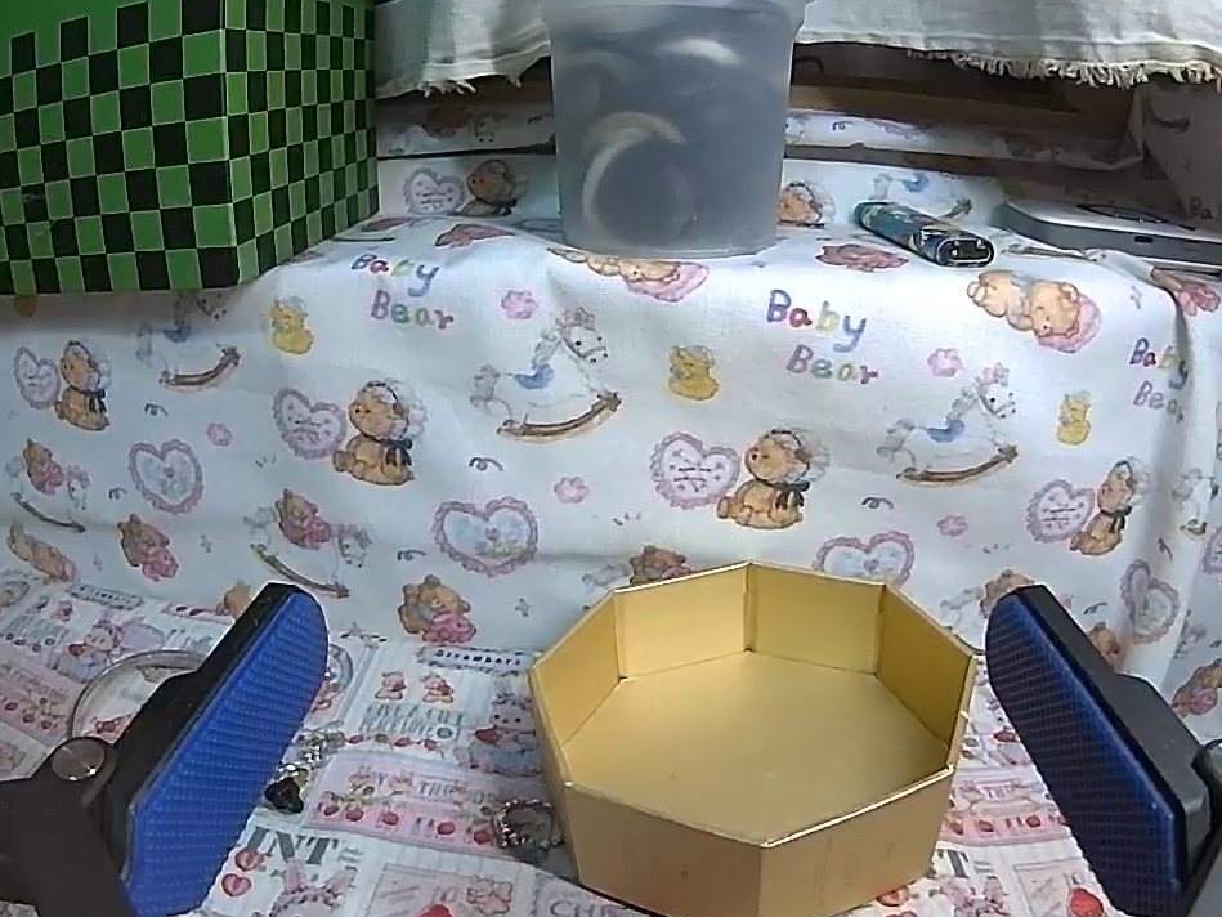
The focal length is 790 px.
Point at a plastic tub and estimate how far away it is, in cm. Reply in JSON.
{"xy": [670, 30], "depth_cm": 22.8}
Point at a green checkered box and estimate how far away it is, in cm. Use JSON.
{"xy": [141, 83], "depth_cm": 19.3}
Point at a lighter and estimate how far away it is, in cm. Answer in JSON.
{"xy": [905, 228], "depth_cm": 27.6}
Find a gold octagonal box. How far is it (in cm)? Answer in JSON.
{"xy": [748, 733], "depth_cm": 23.1}
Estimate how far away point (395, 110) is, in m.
0.331
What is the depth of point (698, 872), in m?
0.153
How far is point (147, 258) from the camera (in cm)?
21.3
